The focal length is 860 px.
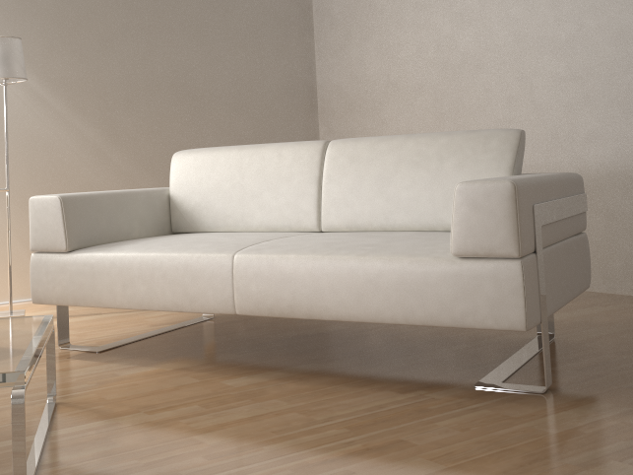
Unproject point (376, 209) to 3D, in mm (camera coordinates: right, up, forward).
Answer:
(213, 103, 3126)

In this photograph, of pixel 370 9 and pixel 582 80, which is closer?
pixel 582 80

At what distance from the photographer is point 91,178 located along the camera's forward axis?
4755mm

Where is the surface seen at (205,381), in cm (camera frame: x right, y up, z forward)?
(-34, -43, 269)

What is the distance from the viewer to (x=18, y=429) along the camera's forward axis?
1721 mm

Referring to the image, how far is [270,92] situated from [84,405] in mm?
3354

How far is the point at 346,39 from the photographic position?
5.44m

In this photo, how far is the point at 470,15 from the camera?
15.2ft

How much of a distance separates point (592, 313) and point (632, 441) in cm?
166

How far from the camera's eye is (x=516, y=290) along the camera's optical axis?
2314mm

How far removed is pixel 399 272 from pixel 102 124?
9.29ft

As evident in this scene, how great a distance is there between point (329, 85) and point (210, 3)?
38.0 inches

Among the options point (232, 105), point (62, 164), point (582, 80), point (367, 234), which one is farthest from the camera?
point (232, 105)

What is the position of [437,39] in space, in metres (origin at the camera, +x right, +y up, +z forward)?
(0.68, 1.11, 4.82)

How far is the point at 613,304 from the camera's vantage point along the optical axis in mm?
3870

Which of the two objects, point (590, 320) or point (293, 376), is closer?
point (293, 376)

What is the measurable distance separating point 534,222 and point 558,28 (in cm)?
211

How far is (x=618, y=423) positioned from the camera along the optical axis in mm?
2180

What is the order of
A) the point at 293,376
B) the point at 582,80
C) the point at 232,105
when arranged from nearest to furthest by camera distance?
the point at 293,376, the point at 582,80, the point at 232,105

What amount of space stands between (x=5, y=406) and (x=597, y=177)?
9.36 feet

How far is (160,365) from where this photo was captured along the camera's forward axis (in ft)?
9.65

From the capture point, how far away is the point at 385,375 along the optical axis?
270 centimetres

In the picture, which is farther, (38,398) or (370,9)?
(370,9)
